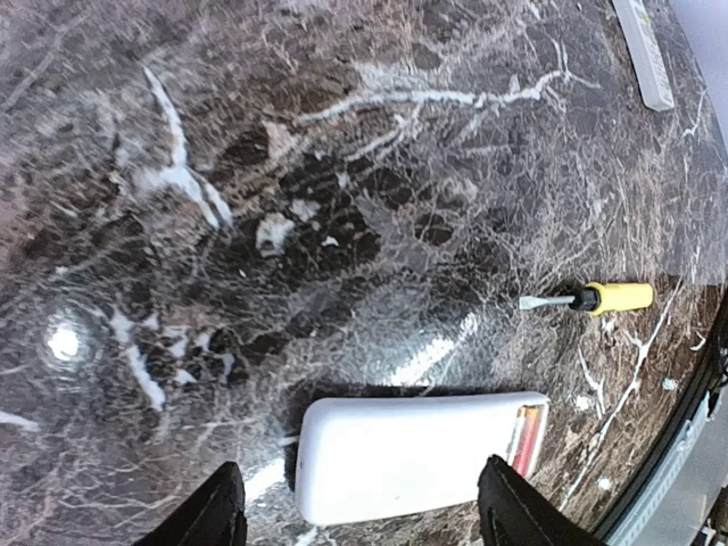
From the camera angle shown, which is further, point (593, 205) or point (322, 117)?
point (593, 205)

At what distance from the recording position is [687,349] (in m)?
0.291

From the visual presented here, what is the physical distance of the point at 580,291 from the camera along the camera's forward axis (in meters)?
0.194

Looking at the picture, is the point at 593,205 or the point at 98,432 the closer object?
the point at 98,432

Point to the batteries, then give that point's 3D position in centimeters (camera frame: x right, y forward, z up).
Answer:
[524, 438], at (9.0, 18.0, -8.6)

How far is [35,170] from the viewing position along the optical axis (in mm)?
107

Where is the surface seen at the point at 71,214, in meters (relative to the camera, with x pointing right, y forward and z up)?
(-0.102, 0.114, 0.022)

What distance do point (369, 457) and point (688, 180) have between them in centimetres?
40.3

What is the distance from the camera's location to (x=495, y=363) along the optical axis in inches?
7.25

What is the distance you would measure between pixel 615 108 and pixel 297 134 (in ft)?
0.805

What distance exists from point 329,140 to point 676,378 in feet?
1.260

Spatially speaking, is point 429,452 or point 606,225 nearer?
point 429,452

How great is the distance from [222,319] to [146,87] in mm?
93

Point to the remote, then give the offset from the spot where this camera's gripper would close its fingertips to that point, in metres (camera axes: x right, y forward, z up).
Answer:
(415, 456), offset (0.022, 0.052, -0.019)

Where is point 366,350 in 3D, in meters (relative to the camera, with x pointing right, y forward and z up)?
(0.005, 0.158, -0.031)

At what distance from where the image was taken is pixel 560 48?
8.09 inches

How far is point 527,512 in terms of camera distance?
0.207ft

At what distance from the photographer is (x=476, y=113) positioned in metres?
0.177

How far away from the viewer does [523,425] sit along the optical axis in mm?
178
